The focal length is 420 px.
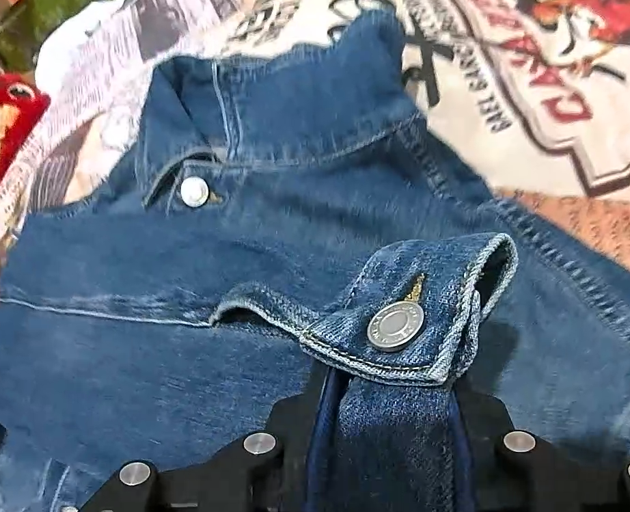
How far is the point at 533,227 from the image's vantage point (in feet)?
0.60

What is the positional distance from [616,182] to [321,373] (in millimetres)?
209

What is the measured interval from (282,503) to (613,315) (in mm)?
171

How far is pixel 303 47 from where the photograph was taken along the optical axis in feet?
0.80

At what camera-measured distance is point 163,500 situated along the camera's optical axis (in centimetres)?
6.8

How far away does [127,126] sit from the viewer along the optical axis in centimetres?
33.9

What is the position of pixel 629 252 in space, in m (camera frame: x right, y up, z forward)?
(0.166, 0.001, 0.178)

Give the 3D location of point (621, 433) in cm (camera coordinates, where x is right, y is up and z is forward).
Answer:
(11.8, -7.3, 12.3)

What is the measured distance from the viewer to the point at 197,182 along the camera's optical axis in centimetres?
24.0

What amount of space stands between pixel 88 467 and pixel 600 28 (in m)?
0.48

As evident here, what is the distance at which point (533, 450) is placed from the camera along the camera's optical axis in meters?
0.07

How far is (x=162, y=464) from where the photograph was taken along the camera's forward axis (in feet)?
0.54

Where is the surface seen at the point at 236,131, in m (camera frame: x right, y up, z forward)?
(-0.049, 0.074, 0.243)

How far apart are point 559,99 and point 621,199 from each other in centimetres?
8.0

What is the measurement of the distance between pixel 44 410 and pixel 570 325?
285 millimetres

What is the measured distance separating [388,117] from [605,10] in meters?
0.28

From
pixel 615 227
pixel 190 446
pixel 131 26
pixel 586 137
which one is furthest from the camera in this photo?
pixel 131 26

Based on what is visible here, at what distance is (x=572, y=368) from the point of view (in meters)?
0.16

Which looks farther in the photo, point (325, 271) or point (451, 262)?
point (325, 271)

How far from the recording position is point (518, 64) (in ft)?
0.81

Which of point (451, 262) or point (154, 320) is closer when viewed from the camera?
point (451, 262)

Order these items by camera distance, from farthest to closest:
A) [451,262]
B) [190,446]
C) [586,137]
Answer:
1. [586,137]
2. [190,446]
3. [451,262]

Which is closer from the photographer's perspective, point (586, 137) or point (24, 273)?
point (586, 137)
